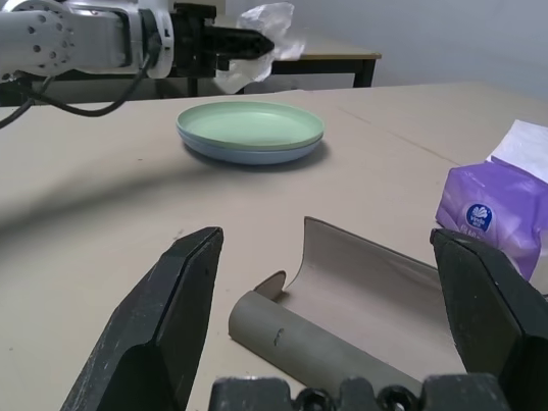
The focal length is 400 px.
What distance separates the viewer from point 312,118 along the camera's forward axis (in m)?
0.58

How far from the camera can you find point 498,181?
348mm

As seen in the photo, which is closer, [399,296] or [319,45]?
[399,296]

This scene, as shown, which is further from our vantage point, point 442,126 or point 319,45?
point 319,45

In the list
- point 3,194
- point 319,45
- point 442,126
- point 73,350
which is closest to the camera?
point 73,350

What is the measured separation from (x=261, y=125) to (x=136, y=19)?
272mm

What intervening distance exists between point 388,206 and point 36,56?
1.109 feet

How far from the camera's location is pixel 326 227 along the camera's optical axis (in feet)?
0.92

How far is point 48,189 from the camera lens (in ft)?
1.28

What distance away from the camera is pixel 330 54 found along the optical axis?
1.36 meters

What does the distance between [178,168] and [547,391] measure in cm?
42.2

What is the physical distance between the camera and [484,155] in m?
0.60

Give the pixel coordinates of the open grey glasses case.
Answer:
[342,300]

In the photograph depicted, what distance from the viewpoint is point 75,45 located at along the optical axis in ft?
1.03

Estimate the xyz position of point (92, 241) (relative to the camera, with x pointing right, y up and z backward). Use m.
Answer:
(-0.144, -0.028, -0.324)

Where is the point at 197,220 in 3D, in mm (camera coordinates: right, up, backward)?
(-68, -14, -365)

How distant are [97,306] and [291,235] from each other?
0.549 ft

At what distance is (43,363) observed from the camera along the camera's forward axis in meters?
0.22
